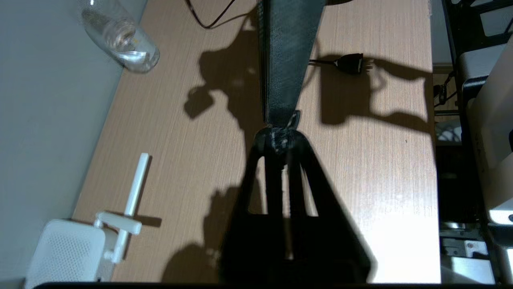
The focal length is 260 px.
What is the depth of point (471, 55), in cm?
39.2
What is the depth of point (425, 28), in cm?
36.7
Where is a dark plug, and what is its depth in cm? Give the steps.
Position in the image: (352, 64)
Endpoints: (335, 65), (363, 63)
Apparent size = sqrt((363 - 335)**2 + (65 - 63)**2) = 28 px
True size ~ 3.7 cm
Distance = focal length * true size / apparent size = 260 * 3.7 / 28 = 34.4 cm
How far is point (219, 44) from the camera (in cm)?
42.1
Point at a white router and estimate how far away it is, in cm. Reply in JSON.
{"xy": [64, 253], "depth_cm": 32.1}
